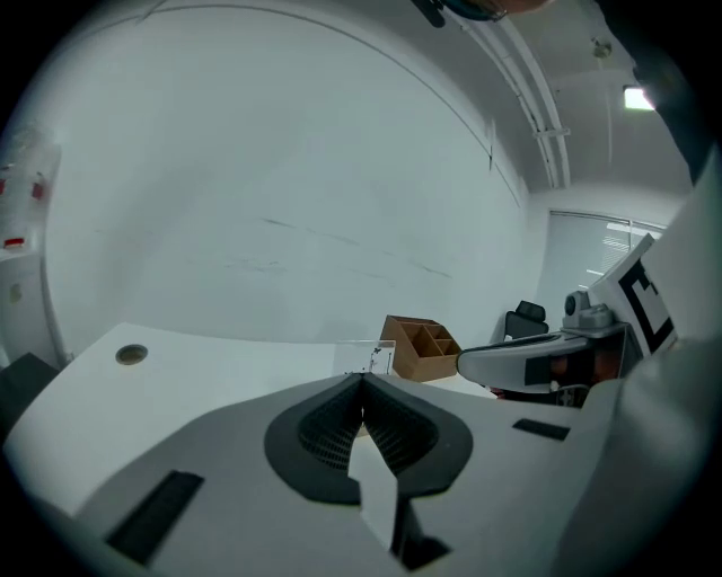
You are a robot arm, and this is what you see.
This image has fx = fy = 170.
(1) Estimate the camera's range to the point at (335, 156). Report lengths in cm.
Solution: roughly 52 cm
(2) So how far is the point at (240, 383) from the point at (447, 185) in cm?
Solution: roughly 116 cm
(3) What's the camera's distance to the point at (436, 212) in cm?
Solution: roughly 80 cm
